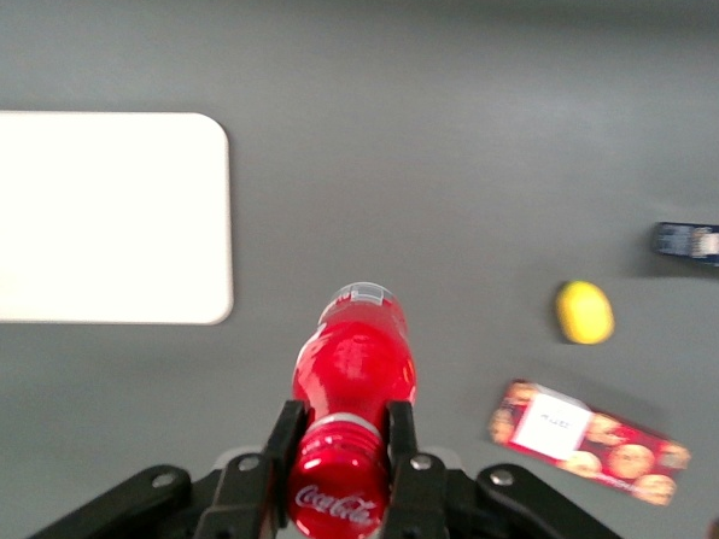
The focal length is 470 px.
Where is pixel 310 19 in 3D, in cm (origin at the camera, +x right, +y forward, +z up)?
(-5.9, 56.3, 30.4)

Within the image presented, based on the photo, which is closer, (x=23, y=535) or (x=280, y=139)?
(x=280, y=139)

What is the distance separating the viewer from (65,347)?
622mm

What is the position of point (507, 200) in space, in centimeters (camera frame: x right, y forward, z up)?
(19.0, 59.4, 8.9)

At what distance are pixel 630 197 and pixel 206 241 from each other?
55.1cm

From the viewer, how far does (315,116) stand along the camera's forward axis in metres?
0.579

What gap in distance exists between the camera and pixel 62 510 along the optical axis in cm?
65.4

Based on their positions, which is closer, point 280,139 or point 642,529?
point 280,139

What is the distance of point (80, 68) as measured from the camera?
1.874 feet

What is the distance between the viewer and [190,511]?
84 millimetres

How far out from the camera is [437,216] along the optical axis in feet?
1.962

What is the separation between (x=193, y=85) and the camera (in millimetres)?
574

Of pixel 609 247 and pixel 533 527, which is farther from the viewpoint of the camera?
pixel 609 247

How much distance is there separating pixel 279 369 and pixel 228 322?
9.2 cm

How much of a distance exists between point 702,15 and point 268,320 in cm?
66.8

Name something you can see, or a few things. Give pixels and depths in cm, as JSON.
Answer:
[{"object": "coke bottle", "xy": [354, 376], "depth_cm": 16.8}]

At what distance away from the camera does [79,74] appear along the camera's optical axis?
22.52 inches

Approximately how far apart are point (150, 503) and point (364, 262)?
1.692 feet
